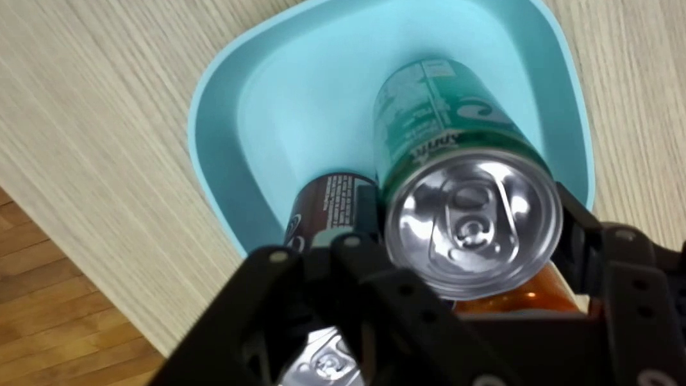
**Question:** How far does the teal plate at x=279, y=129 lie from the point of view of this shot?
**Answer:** About 9.6 in.

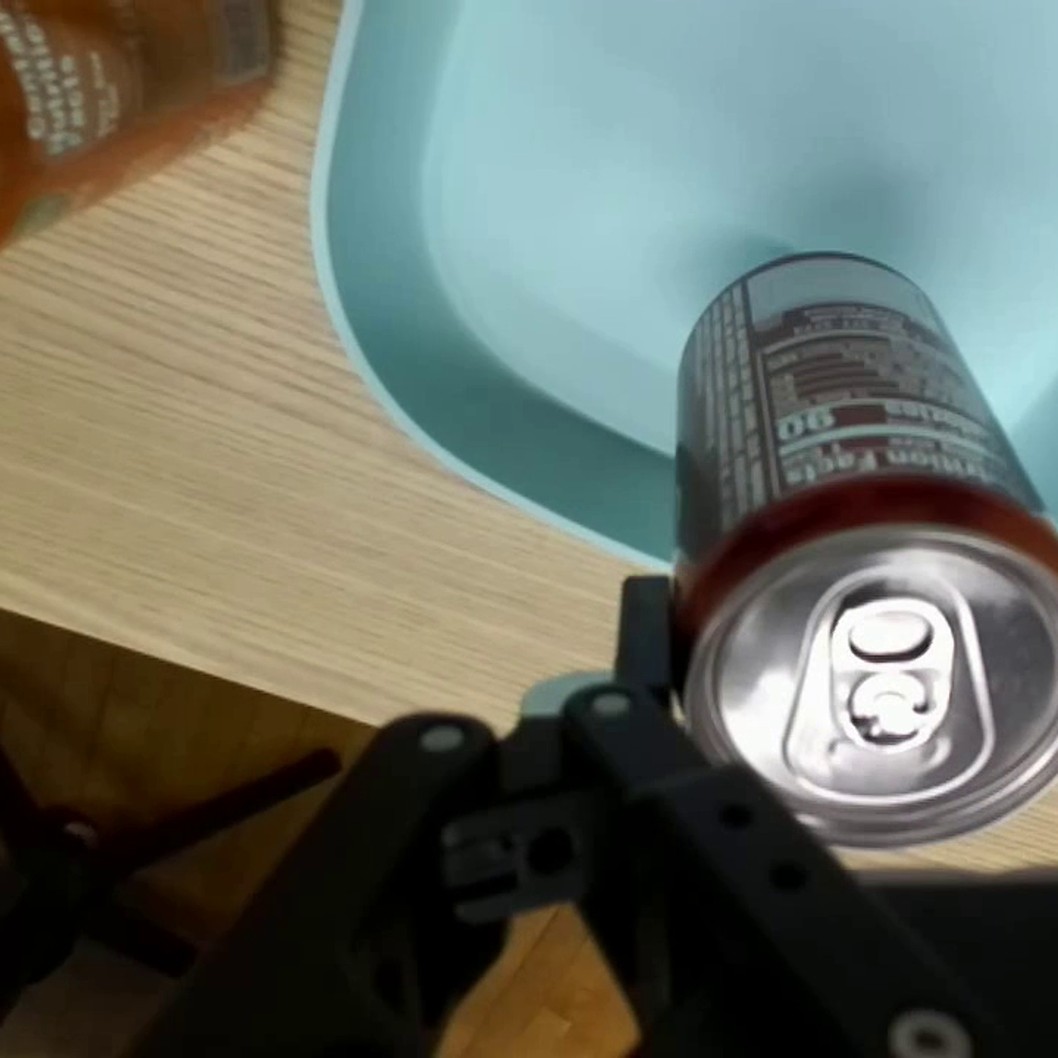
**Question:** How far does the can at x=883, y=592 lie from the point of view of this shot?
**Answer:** About 5.3 in.

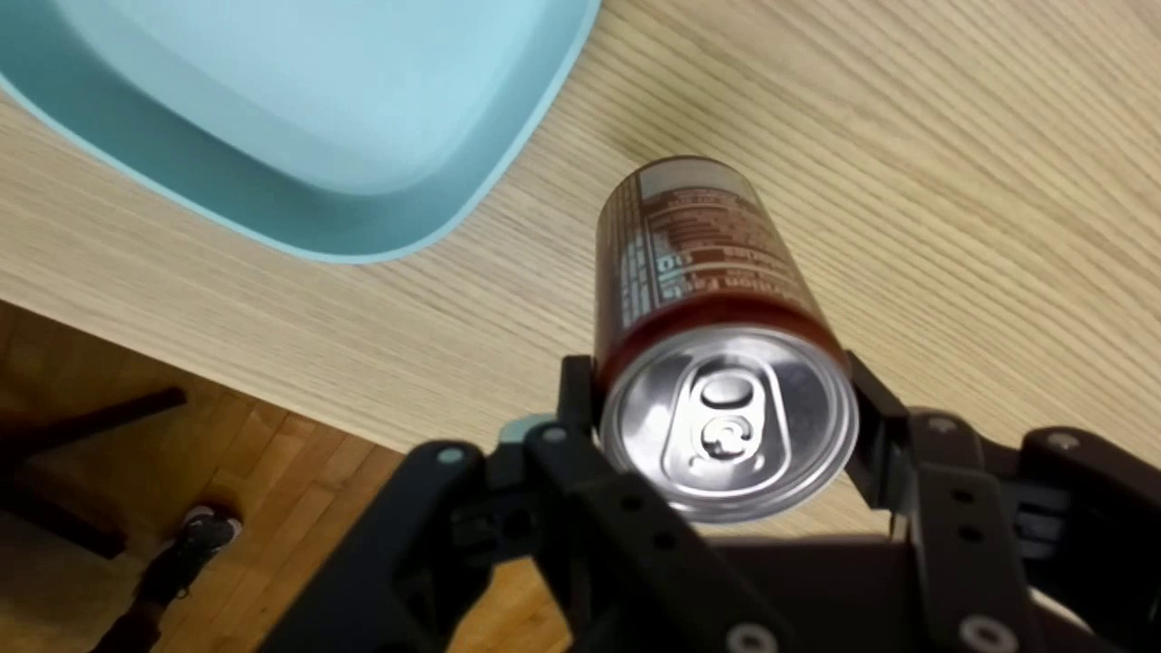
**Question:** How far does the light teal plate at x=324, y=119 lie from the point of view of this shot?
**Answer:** About 9.7 in.

